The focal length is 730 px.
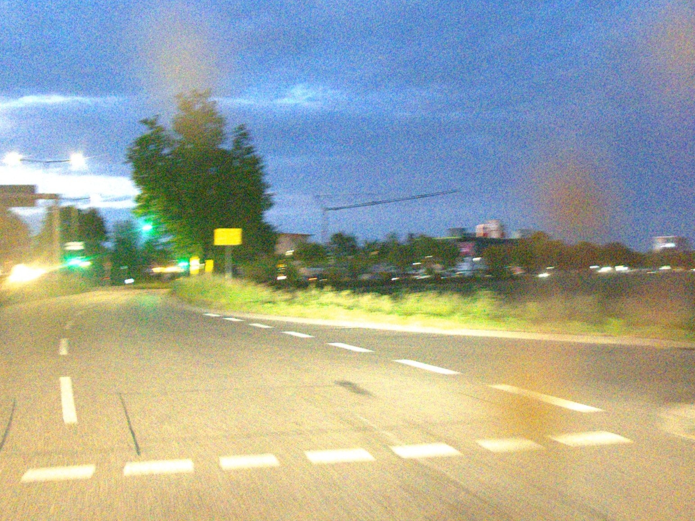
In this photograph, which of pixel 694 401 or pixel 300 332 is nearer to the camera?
pixel 694 401

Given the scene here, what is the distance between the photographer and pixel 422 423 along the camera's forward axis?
692 cm

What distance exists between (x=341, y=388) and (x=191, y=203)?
31.4m

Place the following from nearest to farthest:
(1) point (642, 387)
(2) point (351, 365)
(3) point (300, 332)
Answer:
(1) point (642, 387) < (2) point (351, 365) < (3) point (300, 332)

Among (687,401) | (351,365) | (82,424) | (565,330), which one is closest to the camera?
(82,424)

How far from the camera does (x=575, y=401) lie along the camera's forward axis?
7.82 meters

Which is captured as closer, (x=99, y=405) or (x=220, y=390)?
(x=99, y=405)

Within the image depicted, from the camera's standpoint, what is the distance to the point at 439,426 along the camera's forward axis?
22.1 feet

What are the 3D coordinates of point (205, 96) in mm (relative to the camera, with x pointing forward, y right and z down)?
(43611, -8593, -9442)

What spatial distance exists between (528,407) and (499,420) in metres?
0.73

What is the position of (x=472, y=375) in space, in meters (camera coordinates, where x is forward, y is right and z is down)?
(9.70, 1.66, 1.46)

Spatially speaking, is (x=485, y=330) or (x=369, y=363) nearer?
(x=369, y=363)

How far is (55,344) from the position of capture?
1460cm

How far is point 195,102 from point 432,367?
36182 millimetres

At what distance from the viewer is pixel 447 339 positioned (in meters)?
14.6

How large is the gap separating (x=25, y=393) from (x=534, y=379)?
633 cm

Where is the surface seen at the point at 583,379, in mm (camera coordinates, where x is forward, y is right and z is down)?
(9310, 3005, 1437)

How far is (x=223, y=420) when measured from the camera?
23.8 ft

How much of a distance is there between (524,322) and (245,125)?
29833mm

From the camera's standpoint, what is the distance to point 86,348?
14.1 meters

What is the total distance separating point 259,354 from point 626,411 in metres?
6.91

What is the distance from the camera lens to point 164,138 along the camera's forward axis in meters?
41.4

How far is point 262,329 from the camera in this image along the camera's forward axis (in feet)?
58.7
